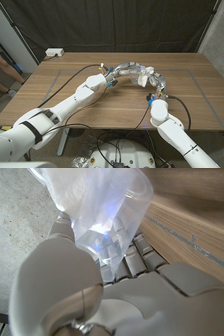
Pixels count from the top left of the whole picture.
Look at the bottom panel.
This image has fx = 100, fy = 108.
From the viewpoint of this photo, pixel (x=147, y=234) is 56 cm away.
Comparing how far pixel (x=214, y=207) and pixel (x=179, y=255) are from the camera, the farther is pixel (x=179, y=255).
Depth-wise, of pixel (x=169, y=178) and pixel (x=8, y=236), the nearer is pixel (x=169, y=178).
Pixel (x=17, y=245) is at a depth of 74 cm.
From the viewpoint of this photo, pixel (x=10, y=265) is 81 cm away.
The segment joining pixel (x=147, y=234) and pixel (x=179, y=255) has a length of 22 cm.
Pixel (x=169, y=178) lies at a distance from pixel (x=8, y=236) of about 96 cm.
